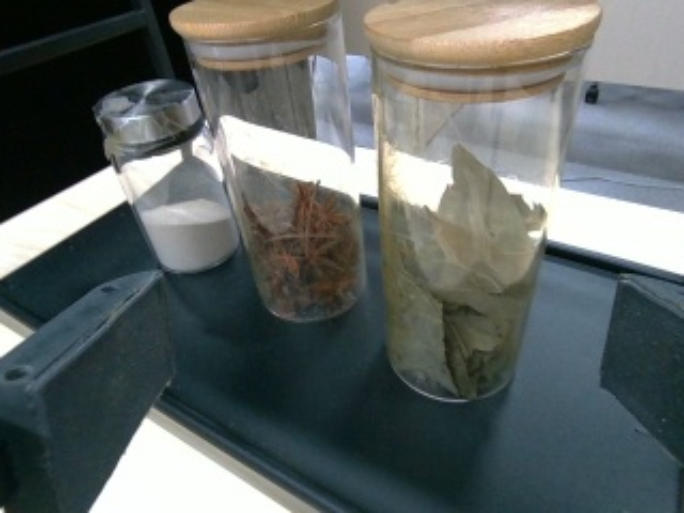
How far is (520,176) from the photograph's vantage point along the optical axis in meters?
0.14

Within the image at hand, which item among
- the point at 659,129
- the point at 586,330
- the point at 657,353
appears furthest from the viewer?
the point at 659,129

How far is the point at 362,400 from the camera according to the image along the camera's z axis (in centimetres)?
22.0

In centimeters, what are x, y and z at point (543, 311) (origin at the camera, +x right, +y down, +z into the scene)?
(11.0, 3.0, 25.2)

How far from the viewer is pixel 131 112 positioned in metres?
0.24

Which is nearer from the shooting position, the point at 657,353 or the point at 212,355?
the point at 657,353

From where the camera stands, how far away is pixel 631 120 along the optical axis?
1832 millimetres

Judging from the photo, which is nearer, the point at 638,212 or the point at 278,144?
the point at 278,144

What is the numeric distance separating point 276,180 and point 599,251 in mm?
222

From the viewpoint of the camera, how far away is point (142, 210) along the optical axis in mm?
274

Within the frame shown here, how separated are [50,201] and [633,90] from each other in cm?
234.7

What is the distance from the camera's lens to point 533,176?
14.5cm

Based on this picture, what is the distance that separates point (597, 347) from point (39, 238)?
0.40 m

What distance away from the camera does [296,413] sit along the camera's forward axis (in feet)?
0.71

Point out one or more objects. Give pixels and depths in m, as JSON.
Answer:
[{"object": "silver metal lid", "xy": [150, 114], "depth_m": 0.237}, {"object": "round wooden lid", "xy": [484, 30], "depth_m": 0.121}]

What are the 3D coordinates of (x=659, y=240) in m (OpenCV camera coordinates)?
(0.210, -0.011, 0.305)

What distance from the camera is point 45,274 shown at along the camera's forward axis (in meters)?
0.31

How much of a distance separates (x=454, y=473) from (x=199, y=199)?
0.20 m
